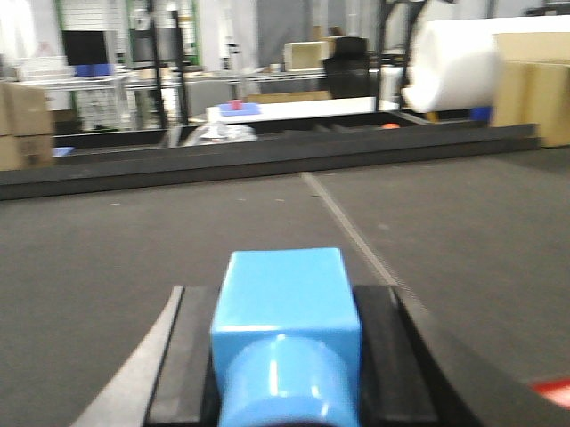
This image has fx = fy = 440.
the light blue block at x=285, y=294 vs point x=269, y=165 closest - the light blue block at x=285, y=294
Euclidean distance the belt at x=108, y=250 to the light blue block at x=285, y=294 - 0.793 metres
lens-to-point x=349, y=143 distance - 1.216 metres
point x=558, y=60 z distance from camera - 1.600 metres
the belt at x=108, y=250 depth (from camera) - 0.816 metres
